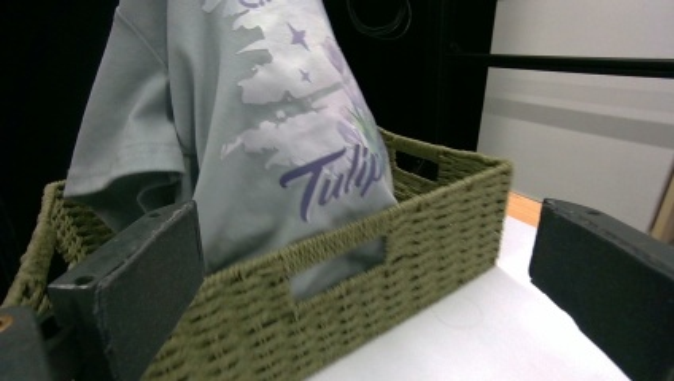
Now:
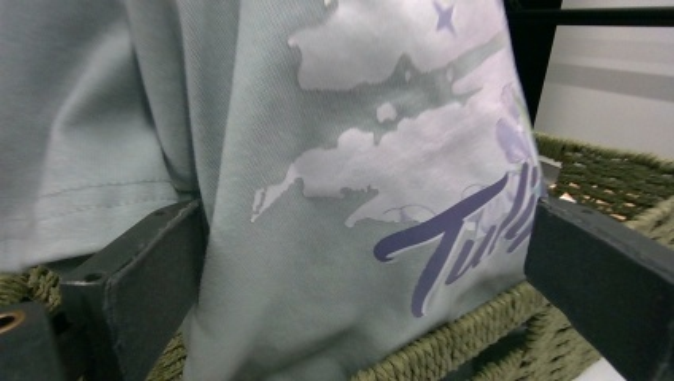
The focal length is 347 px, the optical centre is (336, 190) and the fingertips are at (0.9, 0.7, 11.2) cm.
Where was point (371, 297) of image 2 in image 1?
[279, 209]
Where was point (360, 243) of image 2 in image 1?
[272, 177]
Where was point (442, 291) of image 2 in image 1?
[318, 208]
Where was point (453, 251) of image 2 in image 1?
[319, 184]
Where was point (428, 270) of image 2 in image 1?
[306, 193]
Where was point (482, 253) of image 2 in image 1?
[339, 189]
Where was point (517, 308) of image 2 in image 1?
[366, 228]
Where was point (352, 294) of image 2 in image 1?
[270, 207]
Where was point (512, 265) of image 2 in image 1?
[367, 206]
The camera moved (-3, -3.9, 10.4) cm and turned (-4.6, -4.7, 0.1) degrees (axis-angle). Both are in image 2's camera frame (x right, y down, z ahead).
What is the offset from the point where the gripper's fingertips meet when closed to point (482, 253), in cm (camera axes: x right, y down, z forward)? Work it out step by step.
Match in image 1: (339, 189)
Lens distortion: small
Without the rotation = (339, 189) rotated by (4.6, 4.7, -0.1) degrees = (368, 161)
Parallax in x = 368 - 482 = -114 px
Pixels from centre = 368 - 336 = 32 px
Depth = (focal length * move right - pixels from centre * move ahead) / parallax = (347 * (-3) - 32 * 10.4) / (-114) = (-1041 - 332.8) / (-114) = -1373.8 / (-114) = 12.1 cm
Right of the camera = (x - centre x) * depth / focal length = (482 - 336) * 12.1 / 347 = 5.1 cm
Down from the camera = (y - centre y) * depth / focal length = (253 - 190) * 12.1 / 347 = 2.2 cm
Offset = (right, down, depth) - fingertips = (5.1, 2.2, 12.1) - (0.9, 0.7, 11.2) = (4.2, 1.5, 0.9) cm
Would closing now pinch that exact spot? maybe
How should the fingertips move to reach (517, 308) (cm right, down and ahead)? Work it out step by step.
Match in image 1: (366, 228)
Lens distortion: small
Without the rotation = (366, 228) rotated by (4.6, 4.7, -0.1) degrees = (395, 200)
Parallax in x = 395 - 517 = -122 px
Pixels from centre = 395 - 336 = 59 px
Depth = (focal length * move right - pixels from centre * move ahead) / parallax = (347 * (-3) - 59 * 10.4) / (-122) = (-1041 - 613.6) / (-122) = -1654.6 / (-122) = 13.6 cm
Right of the camera = (x - centre x) * depth / focal length = (517 - 336) * 13.6 / 347 = 7.1 cm
Down from the camera = (y - centre y) * depth / focal length = (308 - 190) * 13.6 / 347 = 4.6 cm
Offset = (right, down, depth) - fingertips = (7.1, 4.6, 13.6) - (0.9, 0.7, 11.2) = (6.2, 3.9, 2.4) cm
Would closing now pinch that exact spot? no
